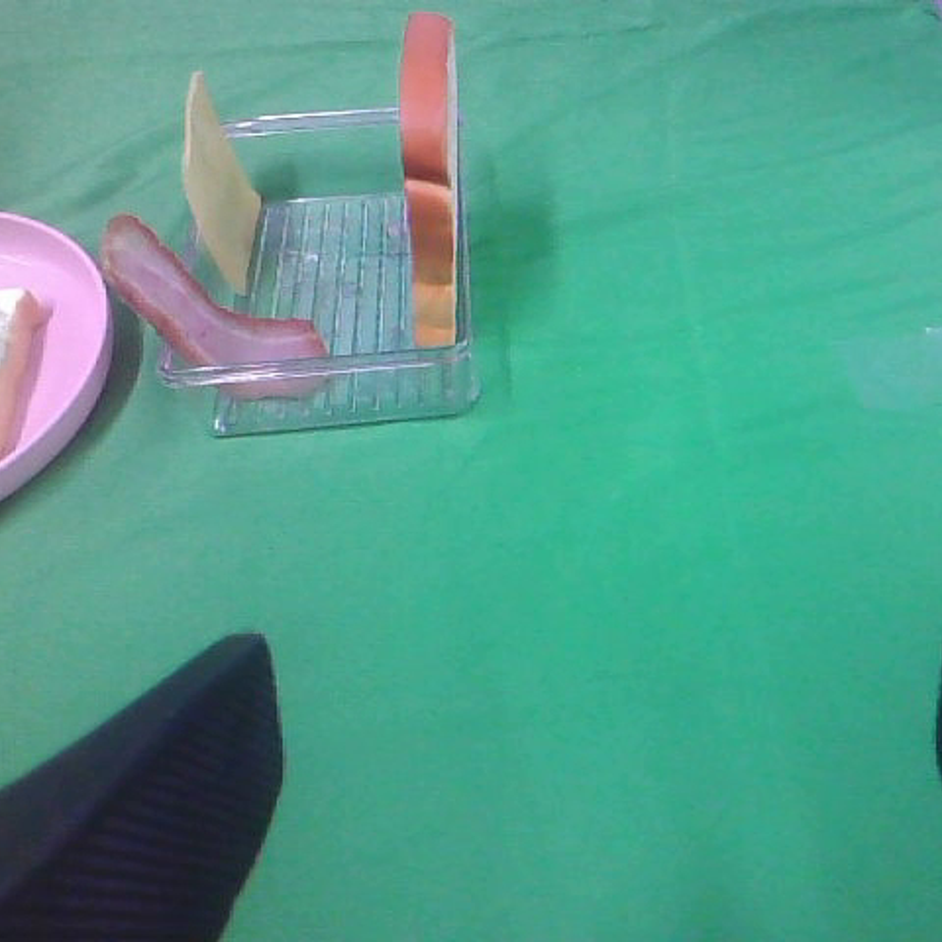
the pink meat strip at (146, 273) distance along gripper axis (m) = 0.315
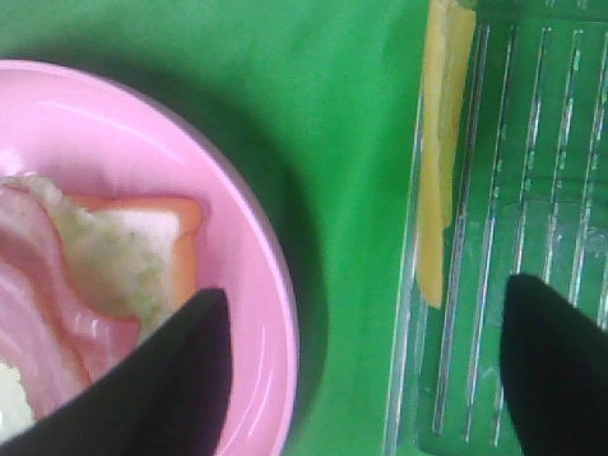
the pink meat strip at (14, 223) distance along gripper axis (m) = 0.111
